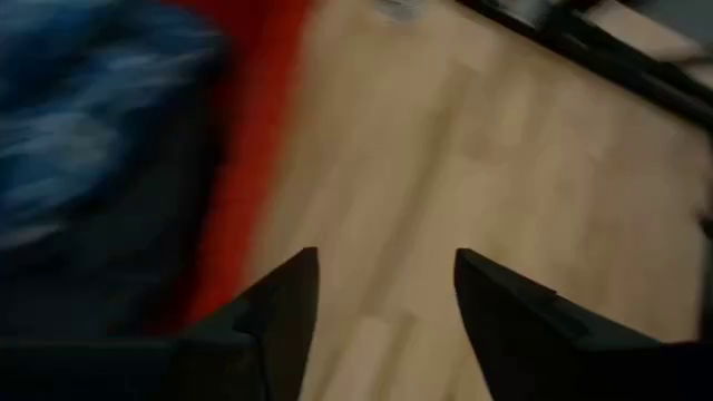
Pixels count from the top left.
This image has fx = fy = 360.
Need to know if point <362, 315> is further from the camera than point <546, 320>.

Yes

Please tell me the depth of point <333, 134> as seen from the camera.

About 51.7 cm

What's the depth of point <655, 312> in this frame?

About 52.5 cm

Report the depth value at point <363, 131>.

About 52.7 cm

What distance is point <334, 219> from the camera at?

About 48.1 cm

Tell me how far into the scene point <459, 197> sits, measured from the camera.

About 52.3 cm

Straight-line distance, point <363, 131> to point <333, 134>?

About 4.5 cm

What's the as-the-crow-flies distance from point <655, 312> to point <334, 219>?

About 49.1 cm

